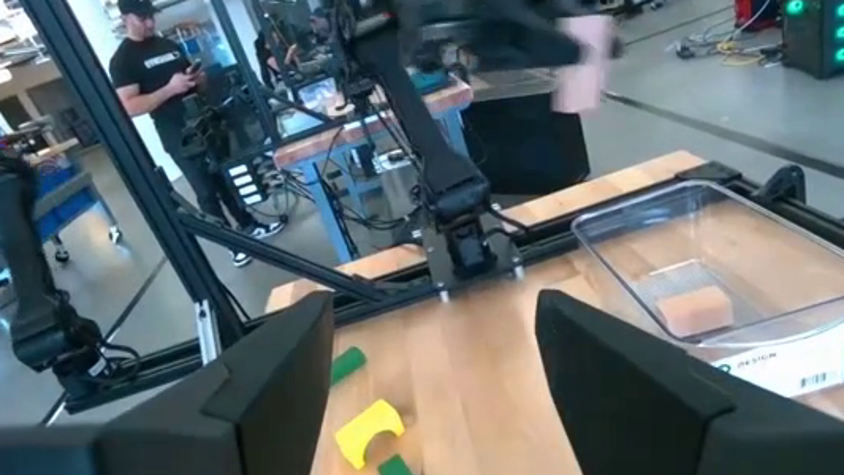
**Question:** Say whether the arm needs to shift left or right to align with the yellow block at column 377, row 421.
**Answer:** My answer: left.

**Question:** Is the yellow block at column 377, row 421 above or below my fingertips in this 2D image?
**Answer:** The yellow block at column 377, row 421 appears below the fingertips in the 2D image.

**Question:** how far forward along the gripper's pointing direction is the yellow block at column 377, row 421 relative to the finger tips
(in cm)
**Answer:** Estimated 30.2 cm.

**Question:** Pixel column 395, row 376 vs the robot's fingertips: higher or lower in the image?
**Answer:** Pixel column 395, row 376 is lower in the image.

